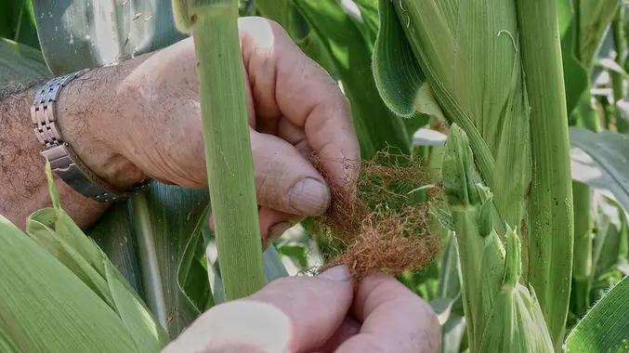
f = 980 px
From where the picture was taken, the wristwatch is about 0.453 metres away.
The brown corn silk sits 0.392 metres from the camera.
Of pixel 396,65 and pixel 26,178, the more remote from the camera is pixel 26,178.
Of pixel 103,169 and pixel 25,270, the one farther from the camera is pixel 103,169.
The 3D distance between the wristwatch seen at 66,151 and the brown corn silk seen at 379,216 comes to 0.155 metres.
